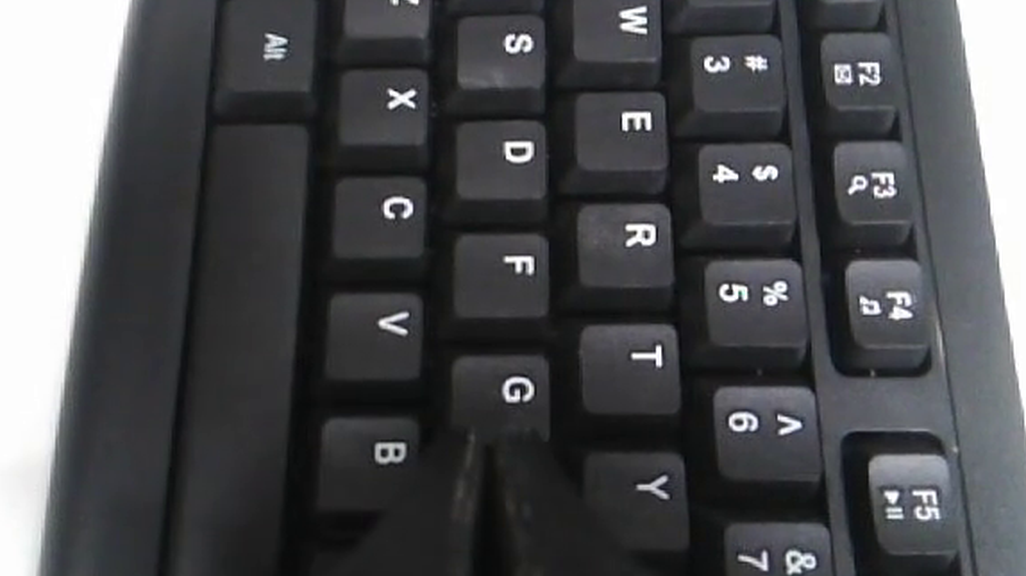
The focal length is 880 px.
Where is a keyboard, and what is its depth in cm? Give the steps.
Position in the image: (513, 167)
Endpoints: (77, 327), (1007, 327)
Apparent size = 1007 - 77 = 930 px
Physical size ≈ 14.3 cm
Distance from the camera = focal length * physical size / apparent size = 880 * 14.3 / 930 = 13.5 cm
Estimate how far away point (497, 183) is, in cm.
13.8
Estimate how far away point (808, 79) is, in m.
0.142
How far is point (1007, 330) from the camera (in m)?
0.132
